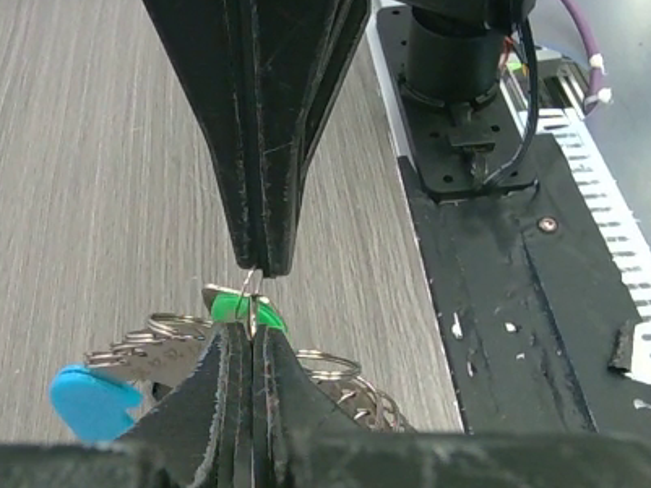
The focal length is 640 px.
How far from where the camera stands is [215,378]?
0.104 m

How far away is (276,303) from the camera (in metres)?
0.360

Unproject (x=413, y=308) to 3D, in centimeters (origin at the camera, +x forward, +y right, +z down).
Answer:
(35.8, 4.8, 3.6)

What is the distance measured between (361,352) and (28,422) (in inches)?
7.02

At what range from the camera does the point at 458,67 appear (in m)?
0.411

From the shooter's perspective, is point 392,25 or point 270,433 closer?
point 270,433

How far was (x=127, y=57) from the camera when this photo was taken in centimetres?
50.2

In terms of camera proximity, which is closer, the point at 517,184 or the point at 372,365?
the point at 372,365

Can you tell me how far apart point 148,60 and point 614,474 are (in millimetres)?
514

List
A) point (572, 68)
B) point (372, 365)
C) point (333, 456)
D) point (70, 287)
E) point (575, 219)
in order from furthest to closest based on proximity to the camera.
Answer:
point (572, 68)
point (575, 219)
point (70, 287)
point (372, 365)
point (333, 456)

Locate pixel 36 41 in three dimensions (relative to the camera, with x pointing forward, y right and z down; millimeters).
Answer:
(518, -243, -171)

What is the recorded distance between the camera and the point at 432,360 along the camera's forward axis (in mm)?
338

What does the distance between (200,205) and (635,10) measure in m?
0.372

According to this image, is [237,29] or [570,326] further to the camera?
[570,326]

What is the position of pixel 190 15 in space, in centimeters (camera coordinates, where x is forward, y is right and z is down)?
(11.7, -2.5, -4.2)

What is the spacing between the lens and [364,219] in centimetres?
39.8

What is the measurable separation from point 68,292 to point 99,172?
98mm

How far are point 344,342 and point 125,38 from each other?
13.14 inches

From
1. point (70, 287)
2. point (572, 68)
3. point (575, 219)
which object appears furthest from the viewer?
point (572, 68)

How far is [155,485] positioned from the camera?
0.036 m

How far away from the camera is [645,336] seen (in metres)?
0.345

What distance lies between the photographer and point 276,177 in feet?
0.467

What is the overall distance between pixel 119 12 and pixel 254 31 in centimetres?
48.3
